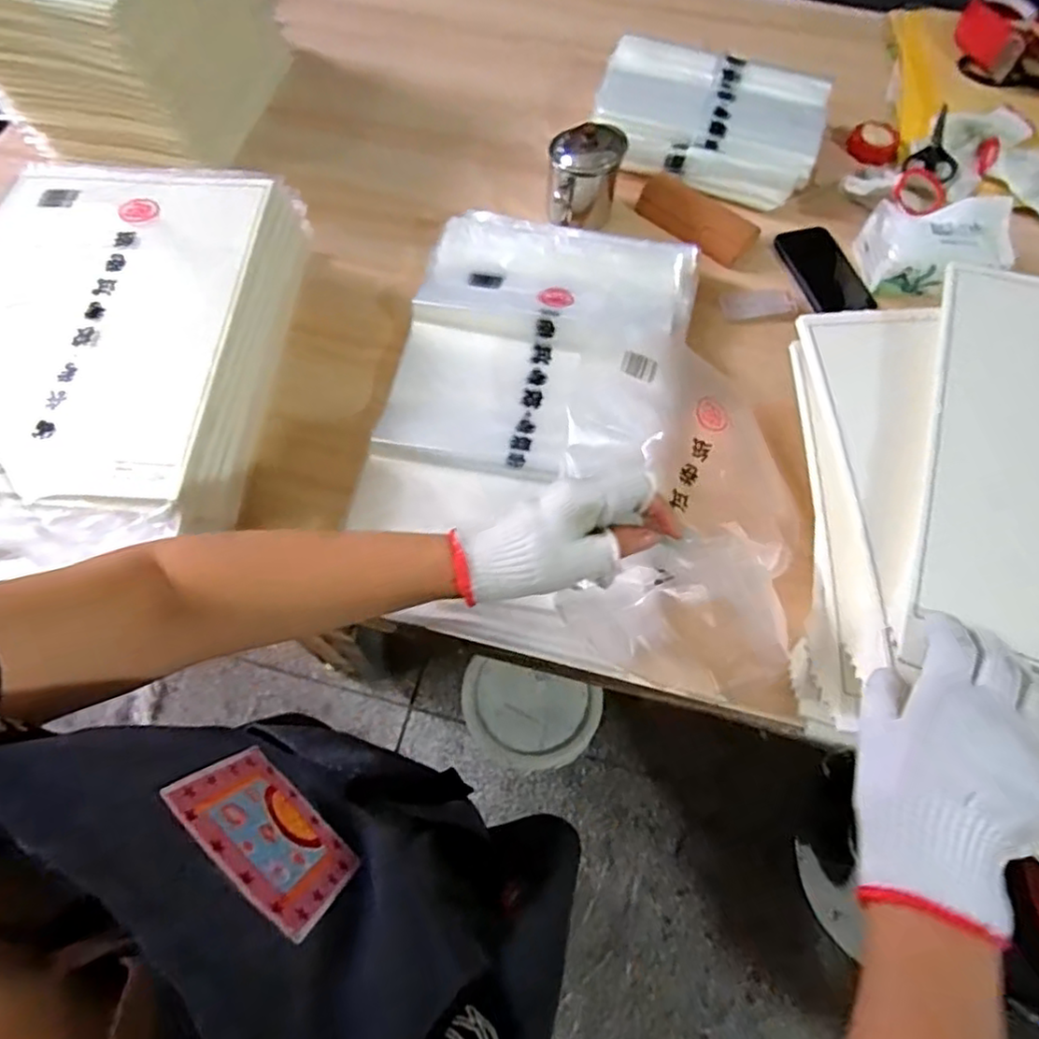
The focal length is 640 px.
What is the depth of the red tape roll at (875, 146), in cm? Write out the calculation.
Edge pixels: (845, 143), (900, 143)
Actual size ≈ 7.8 cm
Apparent size = 900 - 845 = 55 px
Depth = focal length · actual size / apparent size = 640 · 7.8 / 55 = 90.8 cm
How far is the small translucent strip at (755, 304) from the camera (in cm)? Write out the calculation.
Edge pixels: (721, 308), (798, 302)
Actual size ≈ 9.6 cm
Apparent size = √((798 - 721)² + (308 - 302)²) = 77 px
Depth = focal length · actual size / apparent size = 640 · 9.6 / 77 = 79.8 cm
